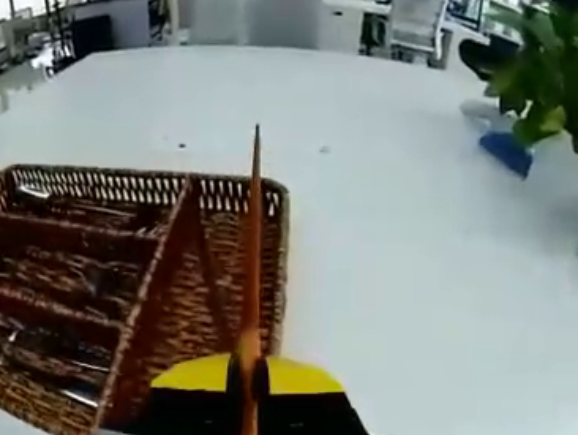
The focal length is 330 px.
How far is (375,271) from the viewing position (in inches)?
12.22

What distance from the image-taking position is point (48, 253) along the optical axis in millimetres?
267

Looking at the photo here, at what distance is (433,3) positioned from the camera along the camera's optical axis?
84.05 inches

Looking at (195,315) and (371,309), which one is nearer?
(195,315)

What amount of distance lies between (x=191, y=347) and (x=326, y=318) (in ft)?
0.363

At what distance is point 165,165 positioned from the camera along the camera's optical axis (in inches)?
15.96

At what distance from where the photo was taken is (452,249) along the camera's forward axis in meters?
0.342

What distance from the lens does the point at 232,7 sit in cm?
95.6

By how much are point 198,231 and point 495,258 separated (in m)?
0.336

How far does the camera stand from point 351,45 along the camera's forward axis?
8.219 feet

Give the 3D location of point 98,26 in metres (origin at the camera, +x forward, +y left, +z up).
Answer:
(3.171, 2.312, 2.429)

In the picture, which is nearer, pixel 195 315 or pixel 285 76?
pixel 195 315

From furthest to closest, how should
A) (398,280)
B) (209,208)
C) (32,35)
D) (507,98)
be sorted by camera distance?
(32,35)
(507,98)
(209,208)
(398,280)

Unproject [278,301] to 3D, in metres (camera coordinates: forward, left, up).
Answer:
(0.219, 0.006, -0.056)

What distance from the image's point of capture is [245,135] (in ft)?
1.555

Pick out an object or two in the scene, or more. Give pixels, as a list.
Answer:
- thin orange utensil (251, 252)

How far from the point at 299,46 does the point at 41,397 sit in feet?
3.724

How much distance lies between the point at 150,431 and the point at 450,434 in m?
0.245
